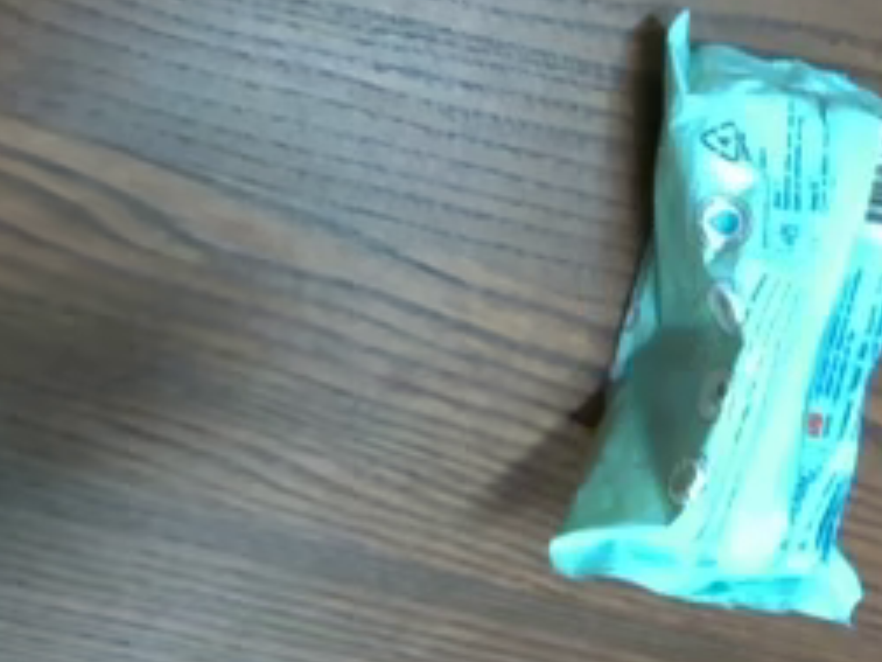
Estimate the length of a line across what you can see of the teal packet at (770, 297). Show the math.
True span ≈ 12.4 cm
Endpoints: (706, 602), (819, 68)
Apparent span = √((819 - 706)² + (602 - 68)²) = 546 px
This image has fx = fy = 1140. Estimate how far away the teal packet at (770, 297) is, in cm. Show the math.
Distance = focal length × true span / apparent span = 1140 × 12.4 / 546 = 25.9 cm
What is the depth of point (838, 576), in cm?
25.6
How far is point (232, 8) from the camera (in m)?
0.234
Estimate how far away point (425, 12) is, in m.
0.243
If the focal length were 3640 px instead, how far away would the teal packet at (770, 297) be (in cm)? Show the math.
Distance = focal length × true span / apparent span = 3640 × 12.4 / 546 = 82.7 cm
